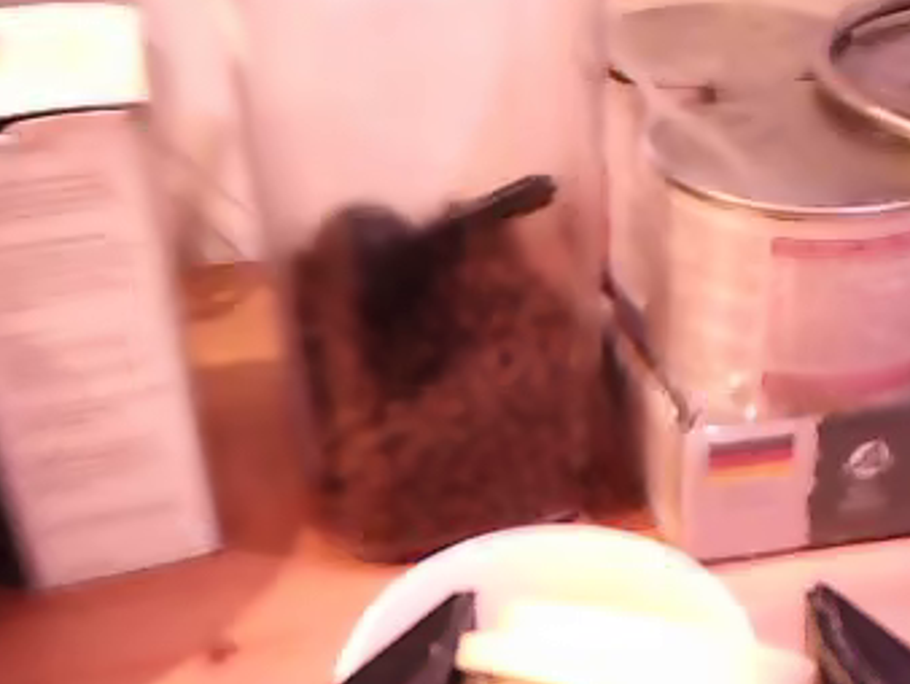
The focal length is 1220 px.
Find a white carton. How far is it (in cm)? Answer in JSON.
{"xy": [25, 138], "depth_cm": 30.5}
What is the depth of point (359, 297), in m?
0.336
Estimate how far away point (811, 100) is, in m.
0.393
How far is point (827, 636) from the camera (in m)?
0.116
